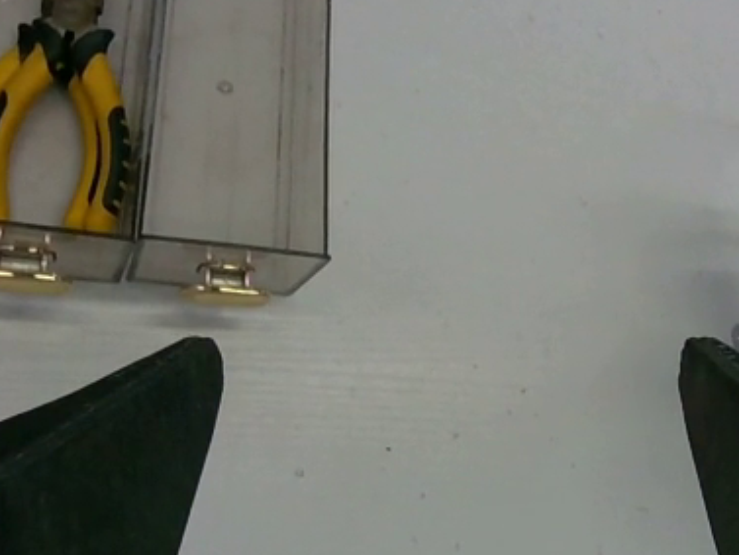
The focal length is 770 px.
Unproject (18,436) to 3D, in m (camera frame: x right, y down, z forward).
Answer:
(-0.043, 0.019, 0.101)

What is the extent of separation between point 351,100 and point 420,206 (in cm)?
7.1

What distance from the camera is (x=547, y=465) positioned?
421 mm

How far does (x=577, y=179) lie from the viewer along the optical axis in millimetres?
481

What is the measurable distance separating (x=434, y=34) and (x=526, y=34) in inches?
2.78

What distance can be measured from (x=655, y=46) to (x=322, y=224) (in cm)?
33.5

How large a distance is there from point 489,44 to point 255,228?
20.1 centimetres

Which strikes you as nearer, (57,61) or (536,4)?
(57,61)

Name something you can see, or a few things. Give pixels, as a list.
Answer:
- clear containers [247,44]

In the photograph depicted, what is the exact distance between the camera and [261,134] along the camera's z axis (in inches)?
16.29

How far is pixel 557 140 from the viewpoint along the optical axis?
483mm

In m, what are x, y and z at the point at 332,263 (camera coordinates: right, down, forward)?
(-0.018, -0.007, 0.409)

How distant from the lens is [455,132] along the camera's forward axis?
1.502 feet

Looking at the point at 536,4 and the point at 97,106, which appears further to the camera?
the point at 536,4

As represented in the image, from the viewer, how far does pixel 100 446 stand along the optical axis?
0.109m

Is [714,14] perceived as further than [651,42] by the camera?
Yes

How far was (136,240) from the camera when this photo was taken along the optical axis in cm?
31.8

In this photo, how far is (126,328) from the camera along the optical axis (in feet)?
1.201
